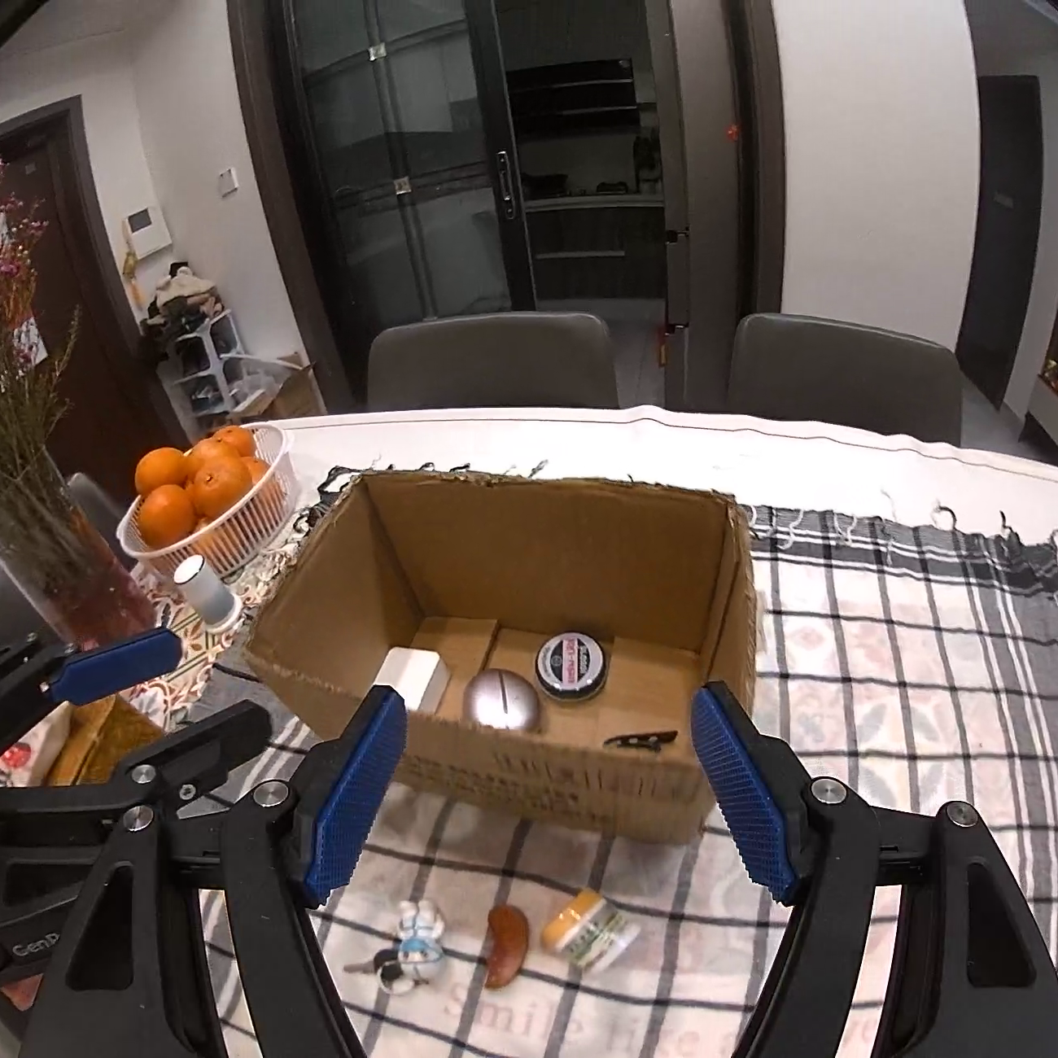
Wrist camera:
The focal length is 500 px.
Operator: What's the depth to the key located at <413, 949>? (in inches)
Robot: ~8.2 inches.
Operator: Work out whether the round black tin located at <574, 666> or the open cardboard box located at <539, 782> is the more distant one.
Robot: The round black tin.
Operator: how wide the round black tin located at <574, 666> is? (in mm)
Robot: ~49 millimeters.
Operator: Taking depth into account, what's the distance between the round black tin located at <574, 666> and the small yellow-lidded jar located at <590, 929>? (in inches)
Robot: ~6.8 inches.
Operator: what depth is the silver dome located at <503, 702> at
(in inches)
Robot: ~12.3 inches.
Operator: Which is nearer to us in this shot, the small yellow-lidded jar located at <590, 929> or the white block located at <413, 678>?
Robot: The small yellow-lidded jar.
